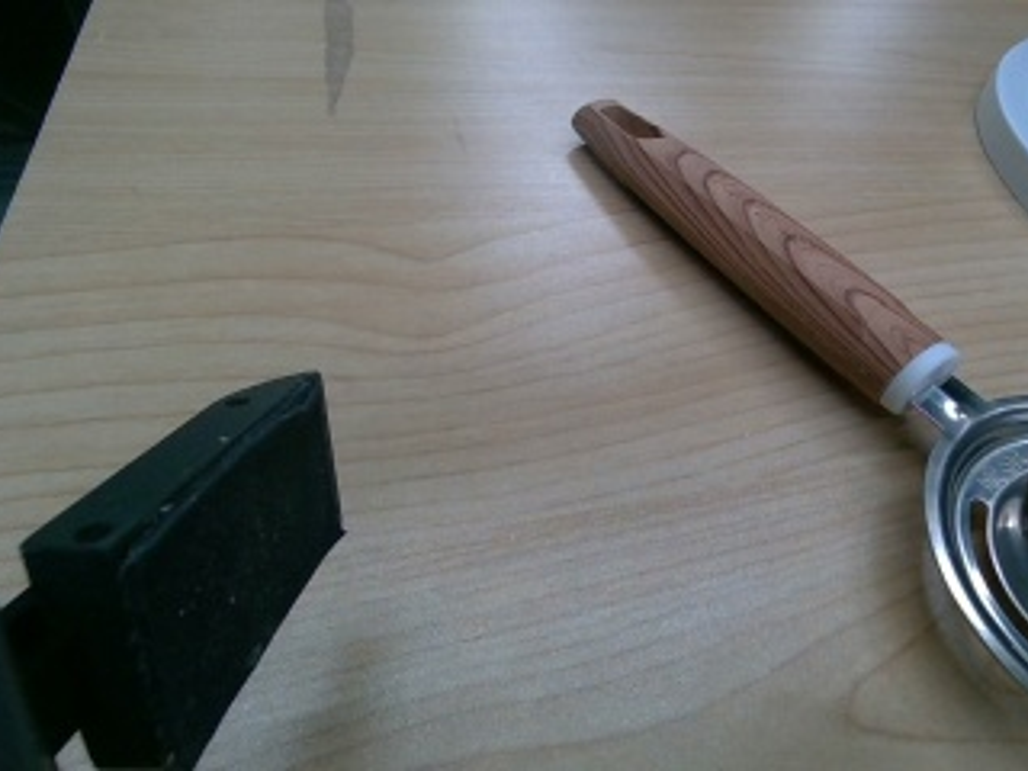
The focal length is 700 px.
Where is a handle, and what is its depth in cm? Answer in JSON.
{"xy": [846, 316], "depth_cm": 14.4}
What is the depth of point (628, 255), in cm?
17.6
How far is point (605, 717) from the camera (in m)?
0.106
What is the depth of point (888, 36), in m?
0.284
